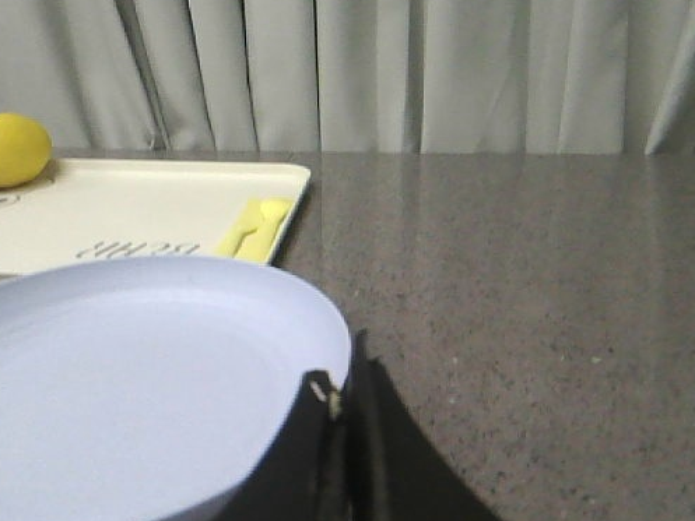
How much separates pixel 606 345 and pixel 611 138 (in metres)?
0.413

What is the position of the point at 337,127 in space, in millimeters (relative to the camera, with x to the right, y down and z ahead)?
(-11, -149, 763)

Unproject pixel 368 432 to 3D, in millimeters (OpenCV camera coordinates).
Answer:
(3, 22, 91)

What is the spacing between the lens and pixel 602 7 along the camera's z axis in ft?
2.189

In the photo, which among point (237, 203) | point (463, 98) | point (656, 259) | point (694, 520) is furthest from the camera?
point (463, 98)

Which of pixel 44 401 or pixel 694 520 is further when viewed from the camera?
pixel 44 401

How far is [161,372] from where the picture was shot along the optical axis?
352mm

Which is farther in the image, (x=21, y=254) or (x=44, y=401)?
(x=21, y=254)

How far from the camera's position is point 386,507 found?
0.244 ft

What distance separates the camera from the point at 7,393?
0.341 metres

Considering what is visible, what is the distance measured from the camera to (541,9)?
686 mm

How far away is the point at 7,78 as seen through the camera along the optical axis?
0.764 m

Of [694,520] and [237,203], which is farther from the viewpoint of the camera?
[237,203]

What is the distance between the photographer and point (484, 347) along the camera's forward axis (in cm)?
37.9

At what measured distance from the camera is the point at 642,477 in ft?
0.939

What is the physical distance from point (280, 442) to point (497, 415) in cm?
25.0

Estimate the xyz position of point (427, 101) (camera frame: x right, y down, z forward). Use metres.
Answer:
(0.086, -0.172, 0.737)

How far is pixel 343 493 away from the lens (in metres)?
0.092

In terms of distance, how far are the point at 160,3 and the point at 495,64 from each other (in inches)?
14.06

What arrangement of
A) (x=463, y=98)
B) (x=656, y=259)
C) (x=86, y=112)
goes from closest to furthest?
(x=656, y=259) → (x=463, y=98) → (x=86, y=112)

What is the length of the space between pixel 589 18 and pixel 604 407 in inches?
18.57

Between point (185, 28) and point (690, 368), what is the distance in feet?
1.948

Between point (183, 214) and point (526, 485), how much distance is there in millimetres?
387
